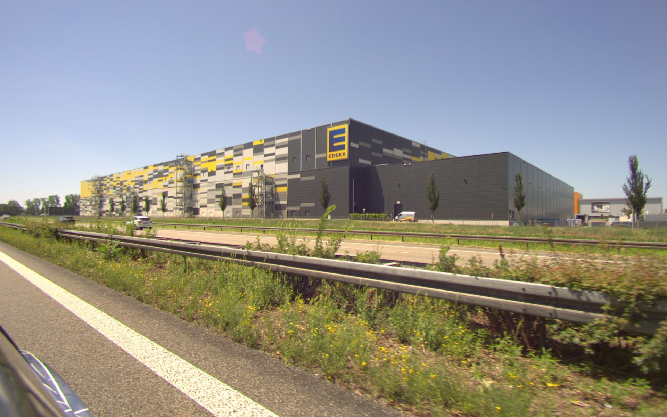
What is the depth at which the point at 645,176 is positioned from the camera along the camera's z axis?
1746 inches

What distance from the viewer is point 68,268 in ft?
31.6

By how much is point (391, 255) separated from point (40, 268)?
1173cm

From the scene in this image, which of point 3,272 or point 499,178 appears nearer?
point 3,272

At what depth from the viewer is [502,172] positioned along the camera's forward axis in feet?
250

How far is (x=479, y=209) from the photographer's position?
7932 cm

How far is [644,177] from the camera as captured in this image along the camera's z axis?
44135 millimetres

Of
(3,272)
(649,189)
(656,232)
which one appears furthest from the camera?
(649,189)

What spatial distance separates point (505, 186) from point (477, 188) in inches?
233

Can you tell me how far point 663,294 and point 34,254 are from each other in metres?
16.4

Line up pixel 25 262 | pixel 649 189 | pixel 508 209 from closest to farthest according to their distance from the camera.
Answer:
pixel 25 262 → pixel 649 189 → pixel 508 209

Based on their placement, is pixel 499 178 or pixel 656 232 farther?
pixel 499 178

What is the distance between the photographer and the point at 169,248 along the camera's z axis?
8.51 m

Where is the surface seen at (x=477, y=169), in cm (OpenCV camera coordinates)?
(3436, -855, 7990)

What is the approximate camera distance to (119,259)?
10.8 metres

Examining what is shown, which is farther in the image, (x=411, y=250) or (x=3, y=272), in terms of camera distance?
(x=411, y=250)

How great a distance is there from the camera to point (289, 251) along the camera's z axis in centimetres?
1571

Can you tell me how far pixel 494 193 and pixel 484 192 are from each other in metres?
2.07

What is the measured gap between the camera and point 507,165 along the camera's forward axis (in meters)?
75.6

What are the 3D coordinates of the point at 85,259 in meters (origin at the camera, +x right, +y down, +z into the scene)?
(-7.85, 1.63, 11.23)

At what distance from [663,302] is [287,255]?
11371 mm

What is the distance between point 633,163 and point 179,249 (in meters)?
57.1

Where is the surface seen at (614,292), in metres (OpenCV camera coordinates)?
(2.39, 0.69, 2.89)
